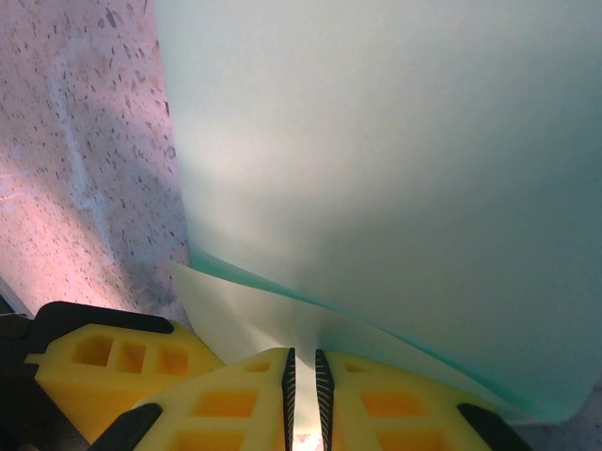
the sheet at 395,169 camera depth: 62 millimetres
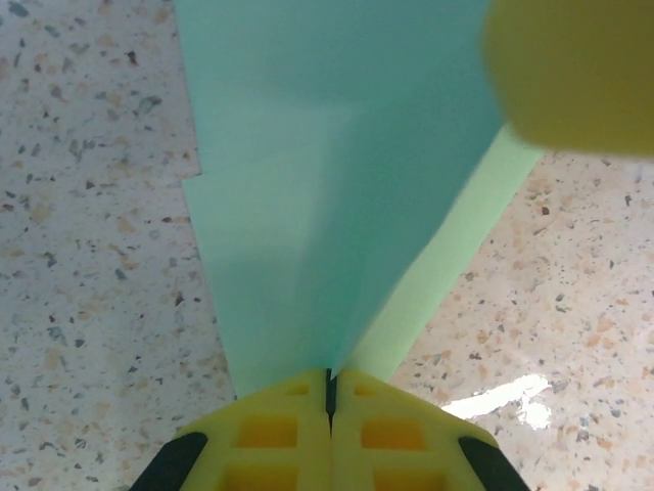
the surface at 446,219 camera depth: 99 millimetres
